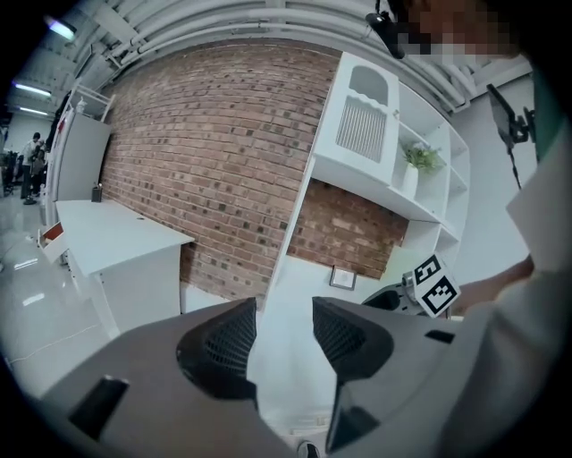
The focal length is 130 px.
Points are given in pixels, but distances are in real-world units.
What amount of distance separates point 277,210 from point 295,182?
18.7 cm

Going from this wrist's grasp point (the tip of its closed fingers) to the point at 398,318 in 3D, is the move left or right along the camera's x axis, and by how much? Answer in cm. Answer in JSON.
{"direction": "right", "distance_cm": 4.6}

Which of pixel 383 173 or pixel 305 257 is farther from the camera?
pixel 305 257

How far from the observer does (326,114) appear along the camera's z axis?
0.380 metres

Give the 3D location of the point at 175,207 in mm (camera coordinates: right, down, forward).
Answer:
(-744, -149, 759)

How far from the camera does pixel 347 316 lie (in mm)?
63

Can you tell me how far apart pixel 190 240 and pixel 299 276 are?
686 mm

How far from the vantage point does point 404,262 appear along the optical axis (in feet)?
1.900

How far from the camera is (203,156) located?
71.3 cm

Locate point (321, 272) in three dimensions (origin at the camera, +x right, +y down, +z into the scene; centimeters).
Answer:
(19.4, 23.4, 71.4)

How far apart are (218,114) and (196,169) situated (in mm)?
396

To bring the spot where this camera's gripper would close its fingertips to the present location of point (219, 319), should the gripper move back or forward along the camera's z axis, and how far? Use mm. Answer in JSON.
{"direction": "back", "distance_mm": 51}

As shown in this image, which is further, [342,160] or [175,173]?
[175,173]

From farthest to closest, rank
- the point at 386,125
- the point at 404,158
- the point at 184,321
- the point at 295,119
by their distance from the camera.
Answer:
1. the point at 295,119
2. the point at 404,158
3. the point at 386,125
4. the point at 184,321

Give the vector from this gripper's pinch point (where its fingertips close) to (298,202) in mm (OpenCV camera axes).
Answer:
(35, -145, 334)

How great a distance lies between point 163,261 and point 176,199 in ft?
1.432

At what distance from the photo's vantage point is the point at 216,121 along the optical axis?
0.680 metres

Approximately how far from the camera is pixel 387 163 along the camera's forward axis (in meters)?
0.398

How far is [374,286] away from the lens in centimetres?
71.8

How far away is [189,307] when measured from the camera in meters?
0.827

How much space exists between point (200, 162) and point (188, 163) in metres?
0.102

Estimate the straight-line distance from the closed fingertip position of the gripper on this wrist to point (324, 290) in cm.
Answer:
69.8

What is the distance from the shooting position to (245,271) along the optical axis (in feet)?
2.675

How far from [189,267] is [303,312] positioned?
82.0 centimetres

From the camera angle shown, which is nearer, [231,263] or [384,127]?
[384,127]

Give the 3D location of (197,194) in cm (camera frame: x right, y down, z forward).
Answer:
(-55.8, -22.3, 74.7)

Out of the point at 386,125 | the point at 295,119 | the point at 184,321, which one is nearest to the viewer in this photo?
the point at 184,321
